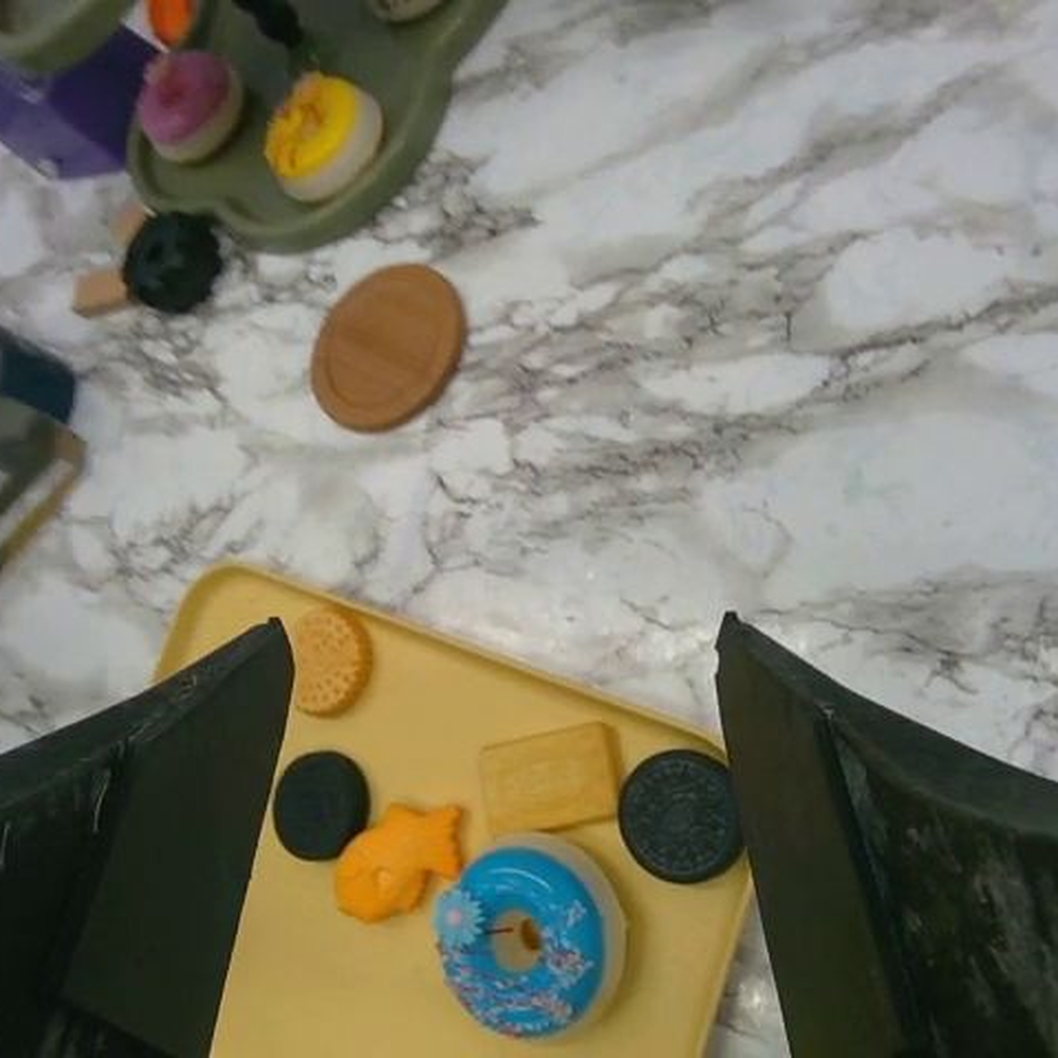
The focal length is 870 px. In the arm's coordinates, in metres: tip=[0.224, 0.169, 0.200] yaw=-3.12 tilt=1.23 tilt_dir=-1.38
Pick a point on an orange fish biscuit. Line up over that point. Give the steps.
Orange fish biscuit: pixel (382, 869)
Spot straight below the gripper: (754, 735)
Error right in the picture ≈ -0.149 m
Error up in the picture ≈ -0.047 m
Picture right, in the arm's axes = (cos(yaw), sin(yaw)) = (cos(-3.12), sin(-3.12)) = (-1.000, -0.022)
Picture up, in the arm's axes = (-sin(yaw), cos(yaw)) = (0.022, -1.000)
Move = error right × picture right + error up × picture up = -0.149 × (-1.000, -0.022) + (-0.047) × (0.022, -1.000) = (0.148, 0.050) m
Target = tip + move = (0.224, 0.169) + (0.148, 0.050) = (0.372, 0.219) m
Distance to move = √(0.148² + 0.050²) = 0.156 m
Already lined up (within 0.02 m)? 0.156 ≥ 0.02, so no
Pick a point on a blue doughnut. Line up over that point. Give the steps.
Blue doughnut: pixel (534, 876)
Spot straight below the gripper: (754, 735)
Error right in the picture ≈ -0.074 m
Error up in the picture ≈ -0.047 m
Picture right, in the arm's axes = (cos(yaw), sin(yaw)) = (cos(-3.12), sin(-3.12)) = (-1.000, -0.022)
Picture up, in the arm's axes = (-sin(yaw), cos(yaw)) = (0.022, -1.000)
Move = error right × picture right + error up × picture up = -0.074 × (-1.000, -0.022) + (-0.047) × (0.022, -1.000) = (0.073, 0.049) m
Target = tip + move = (0.224, 0.169) + (0.073, 0.049) = (0.297, 0.218) m
Distance to move = √(0.073² + 0.049²) = 0.088 m
Already lined up (within 0.02 m)? 0.088 ≥ 0.02, so no
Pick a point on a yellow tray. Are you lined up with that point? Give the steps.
Yellow tray: pixel (322, 986)
Spot straight below the gripper: (754, 735)
Error right in the picture ≈ -0.188 m
Error up in the picture ≈ -0.094 m
Picture right, in the arm's axes = (cos(yaw), sin(yaw)) = (cos(-3.12), sin(-3.12)) = (-1.000, -0.022)
Picture up, in the arm's axes = (-sin(yaw), cos(yaw)) = (0.022, -1.000)
Move = error right × picture right + error up × picture up = -0.188 × (-1.000, -0.022) + (-0.094) × (0.022, -1.000) = (0.186, 0.098) m
Target = tip + move = (0.224, 0.169) + (0.186, 0.098) = (0.410, 0.267) m
Distance to move = √(0.186² + 0.098²) = 0.210 m
Lined up (within 0.02 m)? 0.210 ≥ 0.02, so no
